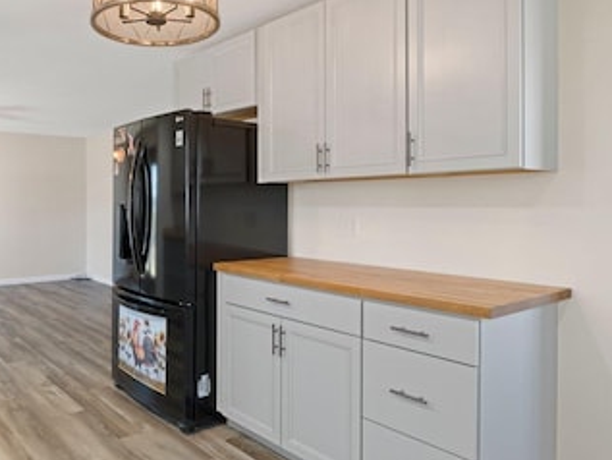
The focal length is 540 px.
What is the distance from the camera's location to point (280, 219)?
11.2 feet

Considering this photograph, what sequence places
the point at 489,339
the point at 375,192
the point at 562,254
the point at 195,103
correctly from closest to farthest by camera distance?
1. the point at 489,339
2. the point at 562,254
3. the point at 375,192
4. the point at 195,103

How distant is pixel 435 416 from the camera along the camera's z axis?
2.10 meters

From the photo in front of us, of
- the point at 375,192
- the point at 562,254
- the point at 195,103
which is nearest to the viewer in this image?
the point at 562,254

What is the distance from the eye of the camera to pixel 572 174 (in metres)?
2.39

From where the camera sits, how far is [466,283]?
8.20ft

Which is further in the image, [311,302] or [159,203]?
[159,203]

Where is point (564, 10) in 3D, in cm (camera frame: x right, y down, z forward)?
(99, -88, 239)

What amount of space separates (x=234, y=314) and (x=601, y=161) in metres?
1.75

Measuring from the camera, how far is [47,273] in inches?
308

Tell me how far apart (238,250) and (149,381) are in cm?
97

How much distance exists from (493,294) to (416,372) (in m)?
0.41

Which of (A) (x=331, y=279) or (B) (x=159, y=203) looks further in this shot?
(B) (x=159, y=203)

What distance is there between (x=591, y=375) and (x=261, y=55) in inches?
87.9

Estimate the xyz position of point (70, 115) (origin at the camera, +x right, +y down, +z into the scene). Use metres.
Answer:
(-2.87, -1.40, 6.08)

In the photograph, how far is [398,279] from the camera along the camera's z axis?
257 cm

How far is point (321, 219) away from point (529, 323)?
1.34 metres

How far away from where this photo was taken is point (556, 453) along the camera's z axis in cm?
243

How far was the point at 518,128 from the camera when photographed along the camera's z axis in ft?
7.24

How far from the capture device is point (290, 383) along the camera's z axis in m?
2.62

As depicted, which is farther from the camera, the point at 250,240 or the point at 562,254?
the point at 250,240

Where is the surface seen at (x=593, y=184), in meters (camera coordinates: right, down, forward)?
(1.06, -0.18, 2.34)

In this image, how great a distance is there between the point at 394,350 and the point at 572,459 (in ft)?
2.73
